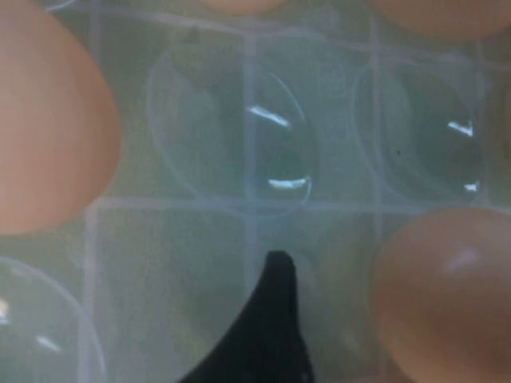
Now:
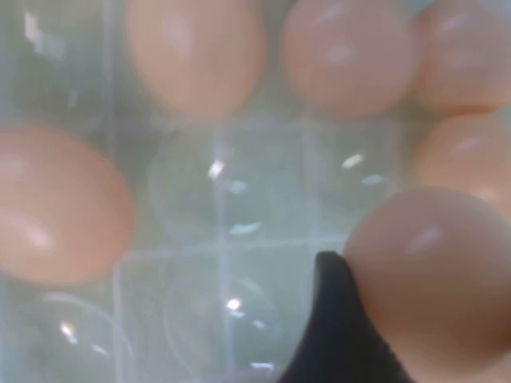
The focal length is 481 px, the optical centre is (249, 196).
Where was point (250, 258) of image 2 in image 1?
[286, 225]
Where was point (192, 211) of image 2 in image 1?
[209, 150]
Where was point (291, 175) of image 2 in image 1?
[350, 115]
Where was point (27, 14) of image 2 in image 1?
out of view
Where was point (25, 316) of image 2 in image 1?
out of view
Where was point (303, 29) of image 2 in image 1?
out of view
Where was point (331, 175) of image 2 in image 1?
[404, 121]
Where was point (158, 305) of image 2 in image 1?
[148, 282]
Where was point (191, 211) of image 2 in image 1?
[206, 149]
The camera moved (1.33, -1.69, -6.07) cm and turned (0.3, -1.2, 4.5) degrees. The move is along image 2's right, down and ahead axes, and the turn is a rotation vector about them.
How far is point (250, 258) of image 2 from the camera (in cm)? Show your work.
Match in image 1: (286, 225)
Lens distortion: small
With the camera's turn undone = (286, 225) rotated by (-0.3, 1.2, -4.5) degrees = (298, 224)
Shift in x = 298 - 250 = 48 px
Pixels from centre = 298 - 249 = 49 px
Depth = (focal length * move right - pixels from centre * move ahead) / shift = (481 * 1.33 - 49 * (-6.07)) / 48 = (639.73 - (-297.43)) / 48 = 937.16 / 48 = 19.5 cm
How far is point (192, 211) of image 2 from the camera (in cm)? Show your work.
Match in image 1: (209, 150)
Lens distortion: small
With the camera's turn undone = (209, 150) rotated by (-0.3, 1.2, -4.5) degrees = (216, 155)
Shift in y = 155 - 211 = -56 px
Pixels from centre = 155 - 196 = -41 px
Depth = (focal length * move down - pixels from centre * move ahead) / shift = (481 * (-1.69) - (-41) * (-6.07)) / (-56) = (-812.89 - 248.87) / (-56) = -1061.76 / (-56) = 19.0 cm
